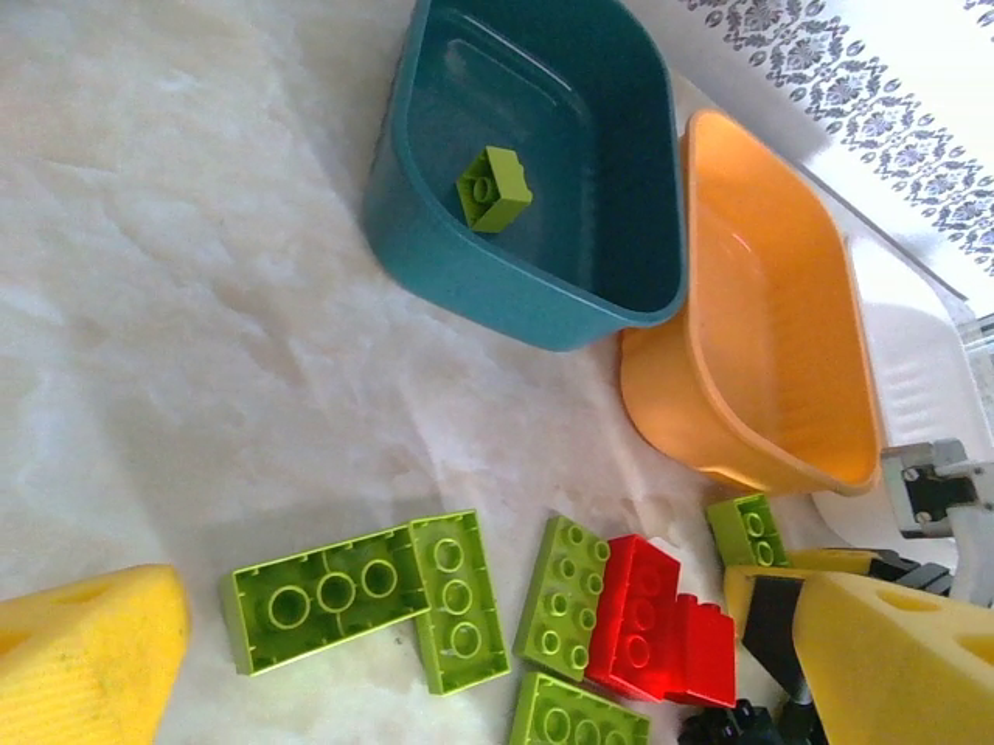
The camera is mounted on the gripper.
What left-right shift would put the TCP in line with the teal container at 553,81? 4.2 cm right
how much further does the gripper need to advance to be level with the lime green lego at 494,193 24.9 cm
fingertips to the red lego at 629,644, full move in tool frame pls 5.9 cm right, 14.3 cm down and 11.3 cm forward
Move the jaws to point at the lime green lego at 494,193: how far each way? 0.1 cm right and 2.0 cm up
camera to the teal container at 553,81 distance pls 41.5 cm
